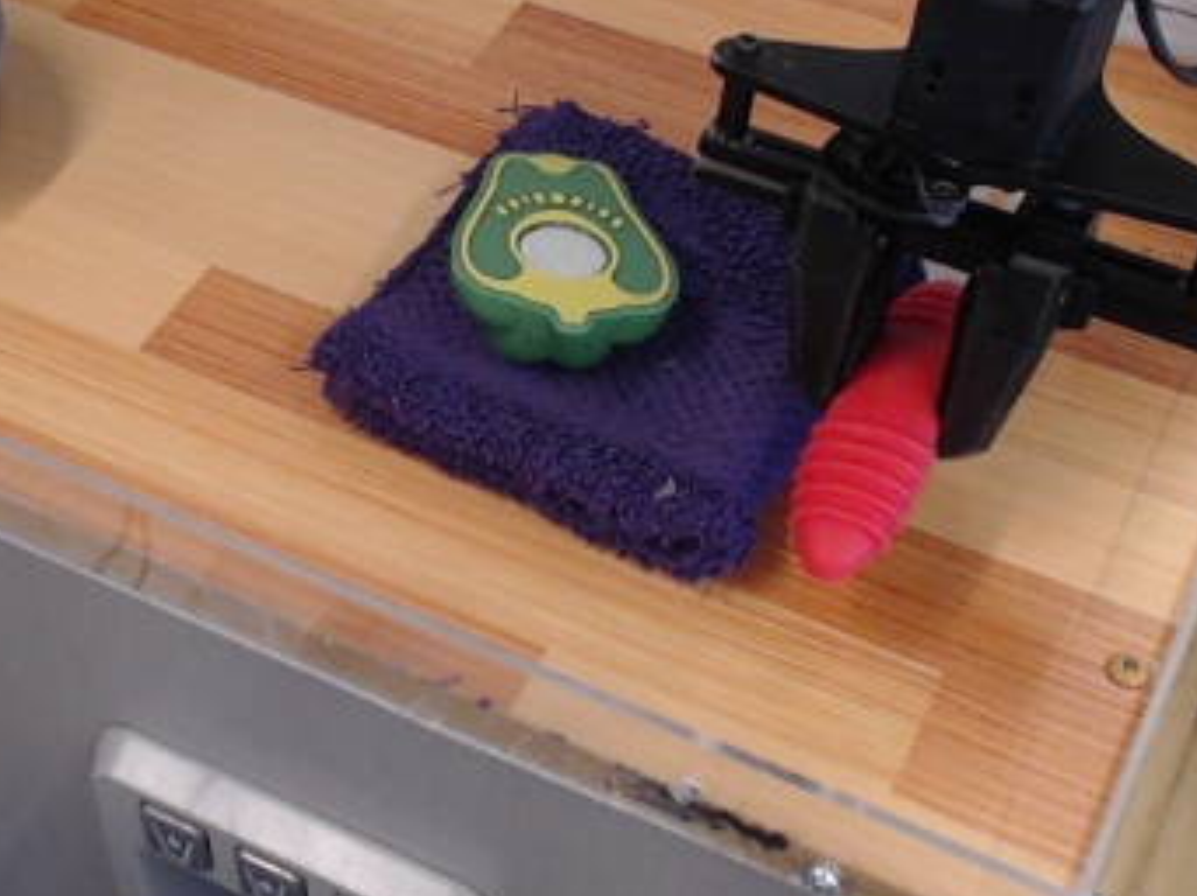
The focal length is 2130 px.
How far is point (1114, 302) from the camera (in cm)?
38.6
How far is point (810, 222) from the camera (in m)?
0.398
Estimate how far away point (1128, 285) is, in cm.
38.3
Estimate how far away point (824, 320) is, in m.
0.408
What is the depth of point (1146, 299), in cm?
38.3
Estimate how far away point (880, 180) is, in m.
0.403
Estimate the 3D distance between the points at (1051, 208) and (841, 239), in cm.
3.8
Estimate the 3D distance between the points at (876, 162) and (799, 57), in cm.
2.5
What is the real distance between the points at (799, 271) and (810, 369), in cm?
2.3
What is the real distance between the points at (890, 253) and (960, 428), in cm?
3.8
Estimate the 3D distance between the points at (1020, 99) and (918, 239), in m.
0.041
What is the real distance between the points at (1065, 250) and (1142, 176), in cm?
1.8
